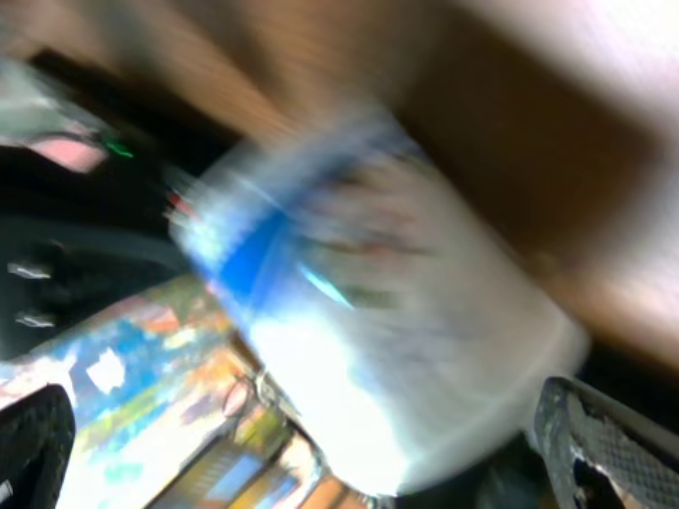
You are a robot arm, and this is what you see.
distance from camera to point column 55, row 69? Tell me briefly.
Somewhere near 14.0 in.
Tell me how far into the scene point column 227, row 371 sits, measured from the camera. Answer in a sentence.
That's 57.4 in.
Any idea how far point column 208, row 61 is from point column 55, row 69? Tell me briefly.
Close to 9.6 in.
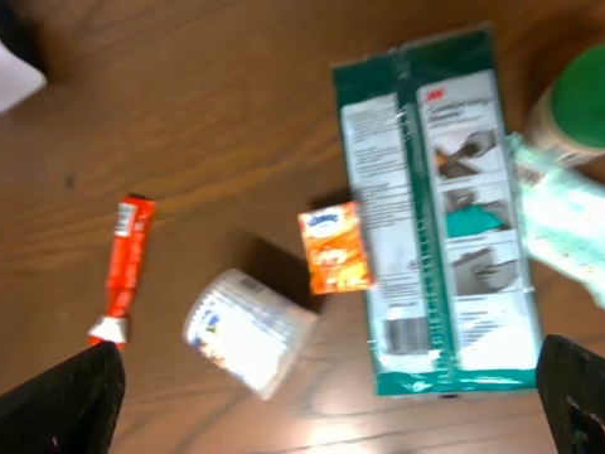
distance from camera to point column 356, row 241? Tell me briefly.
Somewhere near 13.2 in.
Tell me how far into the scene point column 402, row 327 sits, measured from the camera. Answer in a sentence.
That's 13.6 in.
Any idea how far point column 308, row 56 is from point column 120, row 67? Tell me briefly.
Close to 8.4 in.
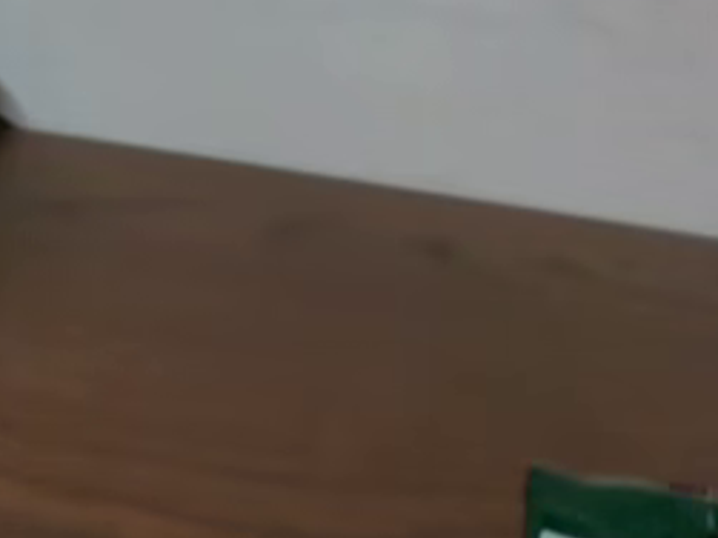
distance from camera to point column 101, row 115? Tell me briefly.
Somewhere near 23.7 in.
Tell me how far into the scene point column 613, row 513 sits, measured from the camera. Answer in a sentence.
That's 14.9 in.
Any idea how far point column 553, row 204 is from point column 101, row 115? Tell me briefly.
Close to 12.0 in.
